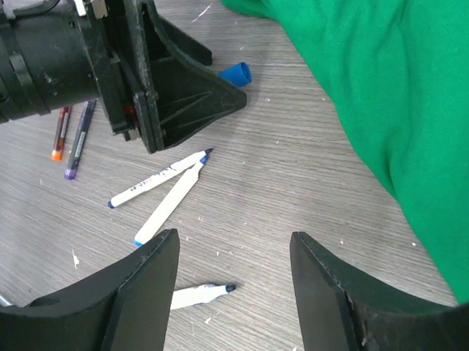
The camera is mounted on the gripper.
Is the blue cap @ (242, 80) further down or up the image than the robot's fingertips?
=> Up.
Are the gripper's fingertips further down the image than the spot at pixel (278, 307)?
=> No.
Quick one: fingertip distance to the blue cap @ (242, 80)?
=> 0.170 metres.
